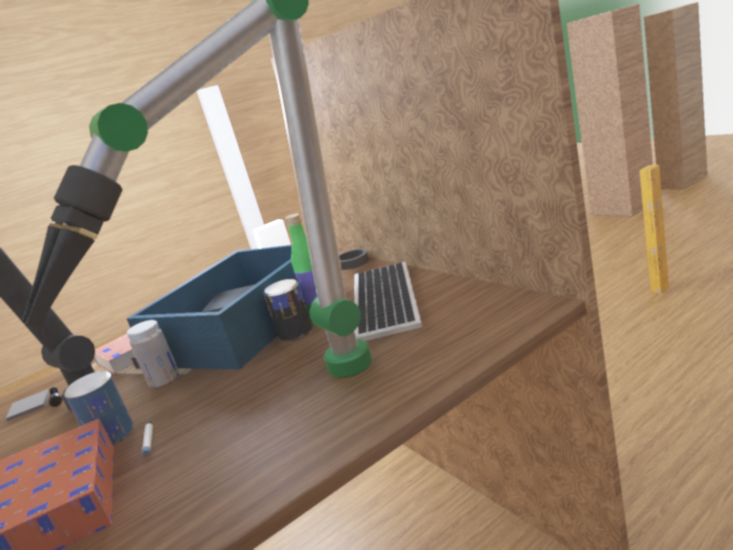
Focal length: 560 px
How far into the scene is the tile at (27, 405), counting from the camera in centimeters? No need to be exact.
117

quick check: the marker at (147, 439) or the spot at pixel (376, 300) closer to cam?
marker at (147, 439)

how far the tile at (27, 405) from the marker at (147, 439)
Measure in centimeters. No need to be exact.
44

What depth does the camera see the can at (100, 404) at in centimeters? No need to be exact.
91

